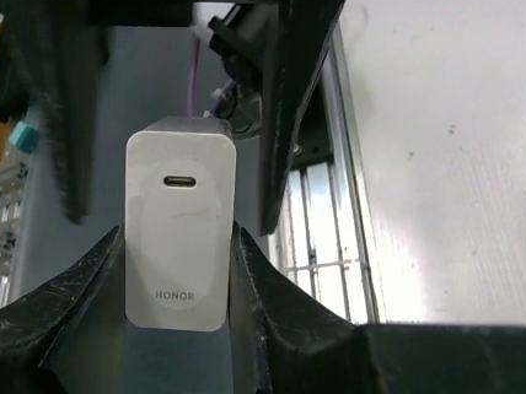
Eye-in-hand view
Lining my fingers up with the charger at (180, 158) takes a sideways move of 1mm to the right.
